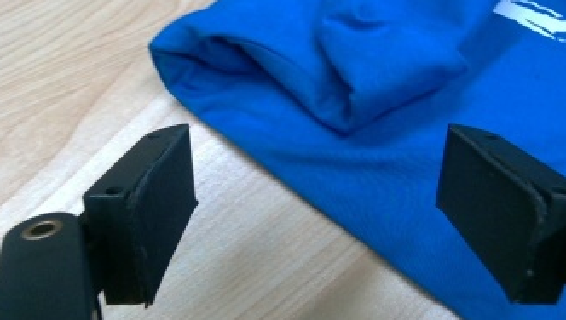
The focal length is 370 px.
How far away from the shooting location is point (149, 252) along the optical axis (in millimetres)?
74

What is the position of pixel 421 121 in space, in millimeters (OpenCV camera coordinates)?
(55, -15, 146)

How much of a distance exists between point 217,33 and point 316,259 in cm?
8.6

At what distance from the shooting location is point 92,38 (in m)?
0.169

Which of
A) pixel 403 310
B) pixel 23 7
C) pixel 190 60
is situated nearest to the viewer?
pixel 403 310

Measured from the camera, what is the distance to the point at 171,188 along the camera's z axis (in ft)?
0.276

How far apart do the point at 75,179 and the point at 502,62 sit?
0.595 feet

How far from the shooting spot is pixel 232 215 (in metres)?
0.132

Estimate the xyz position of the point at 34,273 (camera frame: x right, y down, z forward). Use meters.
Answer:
(-0.036, 0.017, 0.055)

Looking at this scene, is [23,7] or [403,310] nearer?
[403,310]

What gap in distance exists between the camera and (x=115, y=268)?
0.070 m

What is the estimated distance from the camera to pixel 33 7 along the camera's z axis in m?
0.178

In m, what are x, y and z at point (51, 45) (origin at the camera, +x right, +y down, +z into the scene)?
(-0.105, -0.052, 0.167)

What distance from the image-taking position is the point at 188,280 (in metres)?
0.123

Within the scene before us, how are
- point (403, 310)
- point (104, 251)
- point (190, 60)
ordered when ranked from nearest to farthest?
1. point (104, 251)
2. point (403, 310)
3. point (190, 60)

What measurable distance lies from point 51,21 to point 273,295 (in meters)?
0.162

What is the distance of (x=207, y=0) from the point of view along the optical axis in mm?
179

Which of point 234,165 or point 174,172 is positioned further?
point 234,165

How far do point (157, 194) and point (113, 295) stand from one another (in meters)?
0.021

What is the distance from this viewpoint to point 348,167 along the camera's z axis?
138 millimetres

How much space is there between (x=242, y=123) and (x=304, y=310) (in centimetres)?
7.2

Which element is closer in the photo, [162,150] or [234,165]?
[162,150]

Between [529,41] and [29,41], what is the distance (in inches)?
8.98
